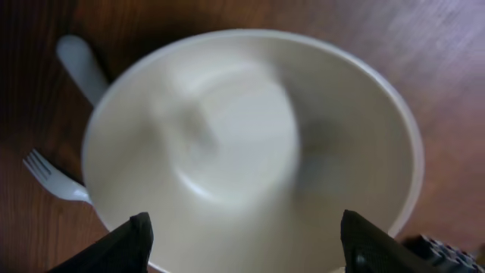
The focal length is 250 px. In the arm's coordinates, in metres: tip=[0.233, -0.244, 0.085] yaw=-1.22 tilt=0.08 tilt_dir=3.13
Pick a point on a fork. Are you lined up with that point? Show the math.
Fork: at (59, 185)
Going straight down, the gripper lands at: (244, 121)
Gap right in the image: about -0.152 m
Gap up in the image: about -0.058 m
Image right, in the arm's axes = (cos(yaw), sin(yaw)) = (cos(-1.22), sin(-1.22)) = (0.344, -0.939)
Image up, in the arm's axes = (-sin(yaw), cos(yaw)) = (0.939, 0.344)
Move = gap right * image right + gap up * image up = -0.152 * (0.344, -0.939) + (-0.058) * (0.939, 0.344) = (-0.107, 0.123) m
Goal = tip + move = (0.233, -0.244) + (-0.107, 0.123) = (0.126, -0.121) m
Distance to move = sqrt((-0.107)^2 + 0.123^2) = 0.163 m
Lined up (within 0.02 m)? 0.163 >= 0.02, so no
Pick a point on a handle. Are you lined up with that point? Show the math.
Handle: at (74, 53)
Going straight down, the gripper lands at: (244, 121)
Gap right in the image: about -0.106 m
Gap up in the image: about 0.047 m
Image right, in the arm's axes = (cos(yaw), sin(yaw)) = (cos(-1.22), sin(-1.22)) = (0.344, -0.939)
Image up, in the arm's axes = (-sin(yaw), cos(yaw)) = (0.939, 0.344)
Move = gap right * image right + gap up * image up = -0.106 * (0.344, -0.939) + 0.047 * (0.939, 0.344) = (0.008, 0.116) m
Goal = tip + move = (0.233, -0.244) + (0.008, 0.116) = (0.241, -0.128) m
Distance to move = sqrt(0.008^2 + 0.116^2) = 0.116 m
Lined up (within 0.02 m)? 0.116 >= 0.02, so no
